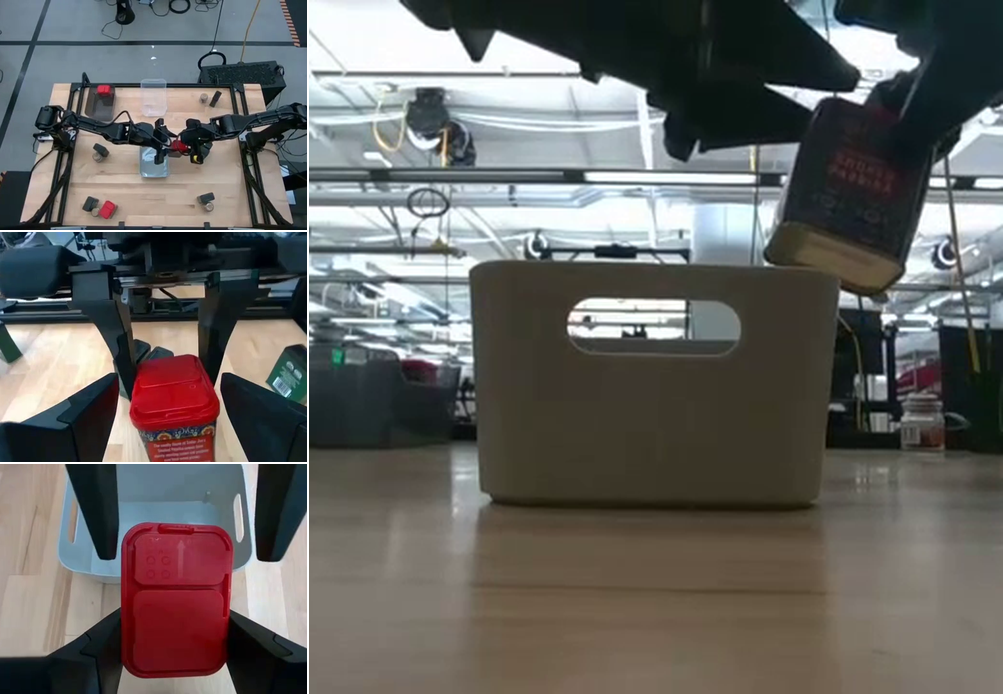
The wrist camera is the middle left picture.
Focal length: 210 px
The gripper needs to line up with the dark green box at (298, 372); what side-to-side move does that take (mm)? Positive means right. 194
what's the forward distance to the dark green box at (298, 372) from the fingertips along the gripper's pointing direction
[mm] 158
